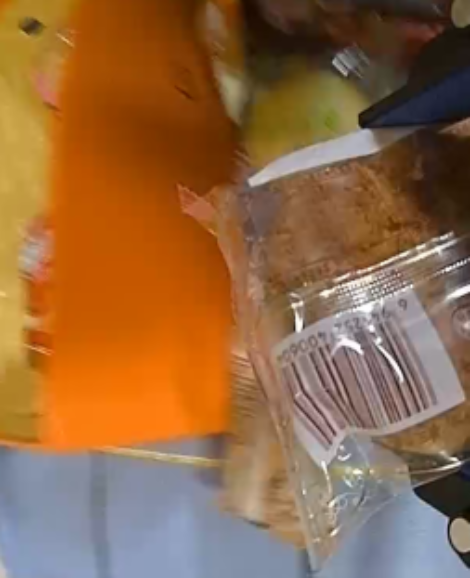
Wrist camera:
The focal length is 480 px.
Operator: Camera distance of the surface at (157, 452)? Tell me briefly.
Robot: Looks like 24.8 centimetres.
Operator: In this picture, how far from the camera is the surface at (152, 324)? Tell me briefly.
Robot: Approximately 15.7 centimetres.
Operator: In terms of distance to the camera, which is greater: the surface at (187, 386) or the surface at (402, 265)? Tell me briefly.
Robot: The surface at (187, 386), I'd say.
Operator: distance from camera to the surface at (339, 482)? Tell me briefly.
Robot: 9.1 centimetres, roughly.
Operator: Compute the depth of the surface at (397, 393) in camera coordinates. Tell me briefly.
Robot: Maybe 8.8 centimetres.
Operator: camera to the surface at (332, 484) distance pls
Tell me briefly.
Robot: About 9.1 centimetres.
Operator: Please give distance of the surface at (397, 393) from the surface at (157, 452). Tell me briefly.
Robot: Best guess: 18.9 centimetres.
